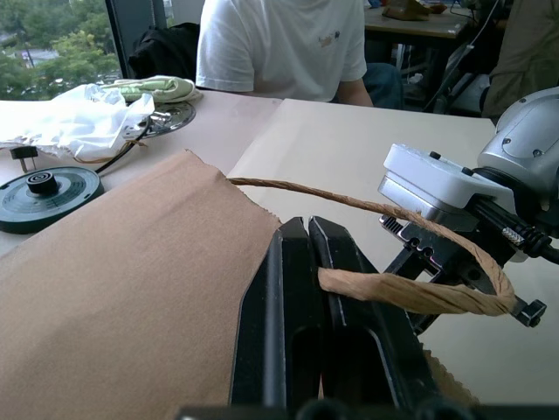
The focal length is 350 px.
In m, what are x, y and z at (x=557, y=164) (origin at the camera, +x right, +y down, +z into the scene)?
(0.144, -0.025, 0.175)

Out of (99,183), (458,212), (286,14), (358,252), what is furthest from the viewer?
(286,14)

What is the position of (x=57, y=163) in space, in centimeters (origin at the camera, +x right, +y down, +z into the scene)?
(-30.2, -6.8, 46.5)

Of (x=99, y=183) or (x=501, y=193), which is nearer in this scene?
(x=501, y=193)

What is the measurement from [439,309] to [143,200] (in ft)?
0.384

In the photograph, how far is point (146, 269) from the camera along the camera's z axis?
4.50 inches

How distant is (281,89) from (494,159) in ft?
2.351

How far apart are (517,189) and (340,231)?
0.504 feet

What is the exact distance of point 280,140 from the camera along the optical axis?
21.72 inches

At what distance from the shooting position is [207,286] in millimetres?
105

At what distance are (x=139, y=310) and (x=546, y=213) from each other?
0.205m

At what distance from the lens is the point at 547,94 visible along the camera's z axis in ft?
0.640

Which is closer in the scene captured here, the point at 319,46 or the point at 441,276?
the point at 441,276

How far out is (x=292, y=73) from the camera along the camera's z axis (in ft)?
2.678

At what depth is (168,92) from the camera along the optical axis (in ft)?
2.124

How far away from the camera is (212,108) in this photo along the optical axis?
2.203ft

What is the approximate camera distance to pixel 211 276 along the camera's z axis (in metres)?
0.107

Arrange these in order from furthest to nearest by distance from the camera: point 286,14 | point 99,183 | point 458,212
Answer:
point 286,14 → point 99,183 → point 458,212

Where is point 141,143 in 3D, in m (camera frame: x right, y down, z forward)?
(-0.209, -0.107, 0.525)

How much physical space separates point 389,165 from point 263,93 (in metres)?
0.745

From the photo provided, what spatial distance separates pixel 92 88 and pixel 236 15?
361 millimetres

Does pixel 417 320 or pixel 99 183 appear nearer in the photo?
pixel 417 320

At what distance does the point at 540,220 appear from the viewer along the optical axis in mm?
184
